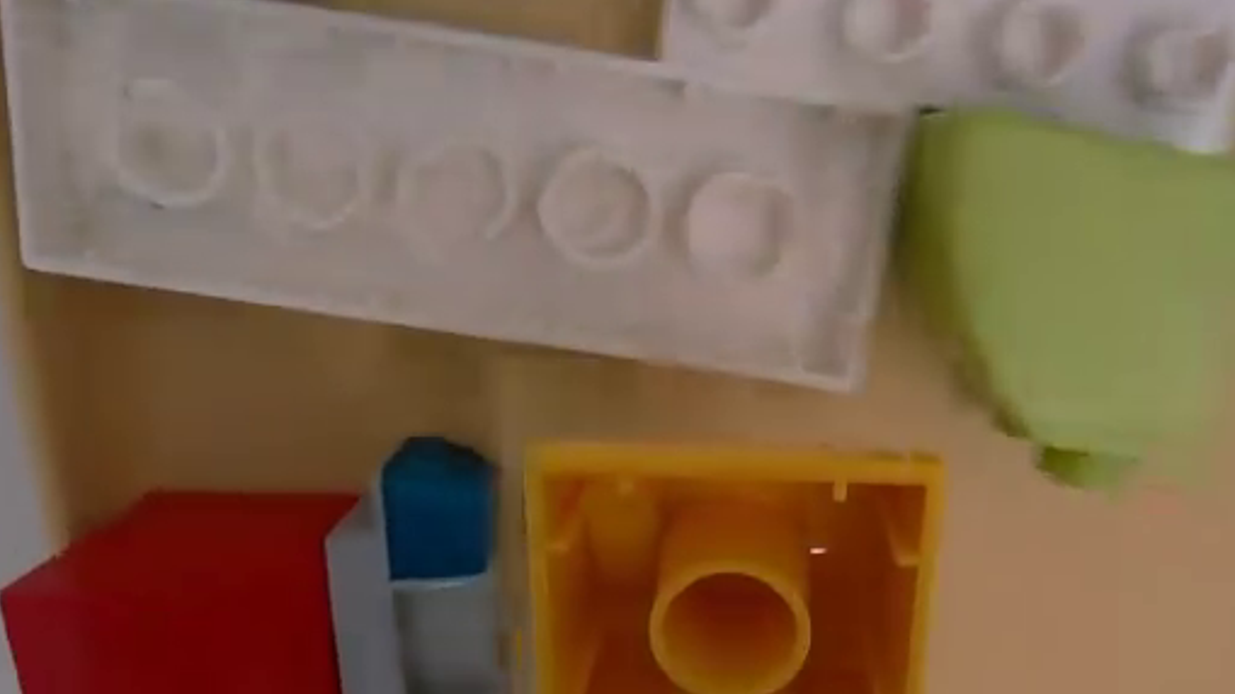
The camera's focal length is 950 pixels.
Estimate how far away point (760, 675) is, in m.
0.080
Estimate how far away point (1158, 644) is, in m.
0.140
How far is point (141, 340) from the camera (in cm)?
12.5
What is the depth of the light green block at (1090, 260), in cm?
9.5
